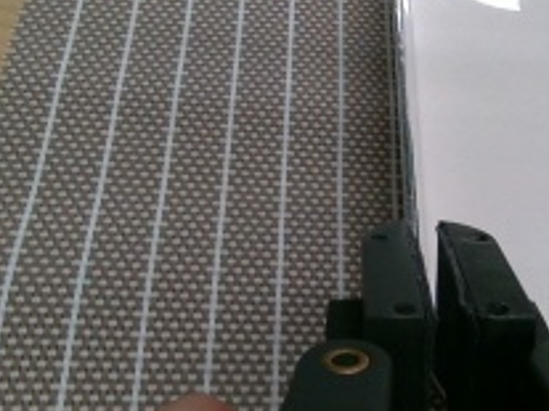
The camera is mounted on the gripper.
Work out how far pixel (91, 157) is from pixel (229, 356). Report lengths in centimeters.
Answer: It's about 5.3 cm.
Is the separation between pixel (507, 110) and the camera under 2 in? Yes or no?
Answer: No
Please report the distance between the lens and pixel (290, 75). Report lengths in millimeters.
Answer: 145 mm from the camera.
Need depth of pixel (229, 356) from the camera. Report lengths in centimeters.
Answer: About 11.4 cm.
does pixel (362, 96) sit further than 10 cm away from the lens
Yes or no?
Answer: Yes
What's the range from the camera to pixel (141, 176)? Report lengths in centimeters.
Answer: Estimated at 13.1 cm.
